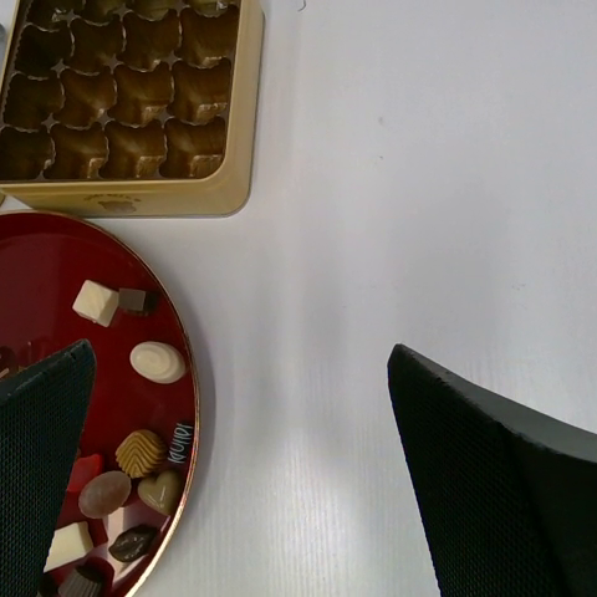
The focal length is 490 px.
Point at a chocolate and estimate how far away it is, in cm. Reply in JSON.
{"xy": [134, 544], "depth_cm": 30.4}
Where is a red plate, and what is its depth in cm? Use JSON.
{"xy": [24, 264], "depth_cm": 38.0}
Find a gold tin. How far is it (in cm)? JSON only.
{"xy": [126, 111], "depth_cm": 36.1}
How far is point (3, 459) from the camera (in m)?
0.095
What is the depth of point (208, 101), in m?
0.360
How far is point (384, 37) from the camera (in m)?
0.354
